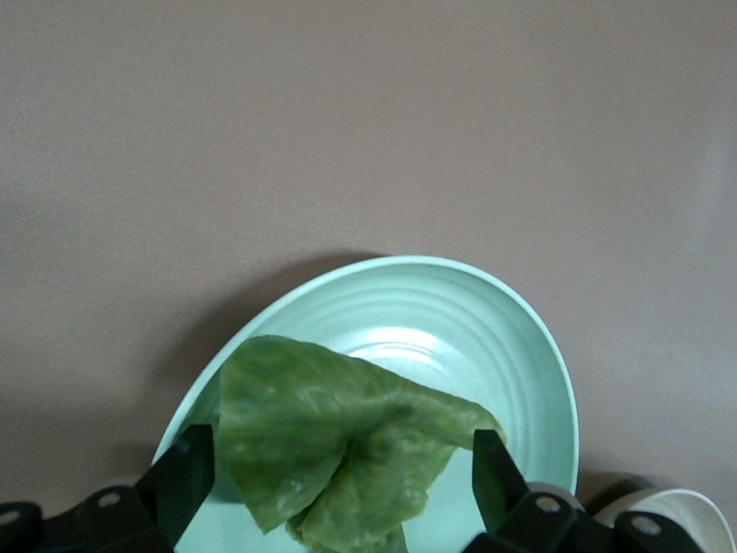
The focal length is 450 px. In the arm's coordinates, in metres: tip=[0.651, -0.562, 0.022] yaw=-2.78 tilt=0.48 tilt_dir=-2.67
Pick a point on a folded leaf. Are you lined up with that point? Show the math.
Folded leaf: at (334, 445)
Going straight down, the gripper lands at: (344, 450)
Offset right in the picture ~ -0.009 m
Offset up in the picture ~ 0.008 m
Picture right, in the arm's axes = (cos(yaw), sin(yaw)) = (cos(-2.78), sin(-2.78)) = (-0.935, -0.354)
Picture up, in the arm's axes = (-sin(yaw), cos(yaw)) = (0.354, -0.935)
Move = offset right * picture right + offset up * picture up = -0.009 * (-0.935, -0.354) + 0.008 * (0.354, -0.935) = (0.011, -0.004) m
Target = tip + move = (0.651, -0.562) + (0.011, -0.004) = (0.662, -0.566) m
Length of the move = sqrt(0.011**2 + (-0.004)**2) = 0.012 m
Lined up (within 0.02 m)? 0.012 < 0.02, so yes
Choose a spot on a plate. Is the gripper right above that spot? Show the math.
Plate: at (518, 334)
Going straight down, the gripper lands at: (344, 450)
Offset right in the picture ~ 0.095 m
Offset up in the picture ~ 0.034 m
Picture right, in the arm's axes = (cos(yaw), sin(yaw)) = (cos(-2.78), sin(-2.78)) = (-0.935, -0.354)
Picture up, in the arm's axes = (-sin(yaw), cos(yaw)) = (0.354, -0.935)
Move = offset right * picture right + offset up * picture up = 0.095 * (-0.935, -0.354) + 0.034 * (0.354, -0.935) = (-0.077, -0.065) m
Target = tip + move = (0.651, -0.562) + (-0.077, -0.065) = (0.574, -0.627) m
Length of the move = sqrt((-0.077)**2 + (-0.065)**2) = 0.101 m
Lined up (within 0.02 m)? 0.101 >= 0.02, so no
